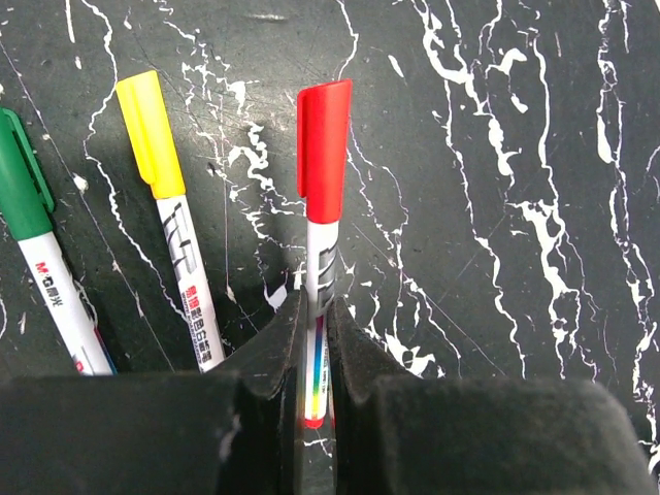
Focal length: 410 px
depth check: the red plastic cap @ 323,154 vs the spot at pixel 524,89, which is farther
The spot at pixel 524,89.

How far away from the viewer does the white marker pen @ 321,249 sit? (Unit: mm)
124 mm.

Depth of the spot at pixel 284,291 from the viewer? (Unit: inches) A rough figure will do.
7 in.

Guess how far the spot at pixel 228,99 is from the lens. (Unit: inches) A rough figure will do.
6 in.

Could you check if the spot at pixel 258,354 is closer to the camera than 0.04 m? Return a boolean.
False

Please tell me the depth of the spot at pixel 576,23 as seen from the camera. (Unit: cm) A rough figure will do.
20 cm.

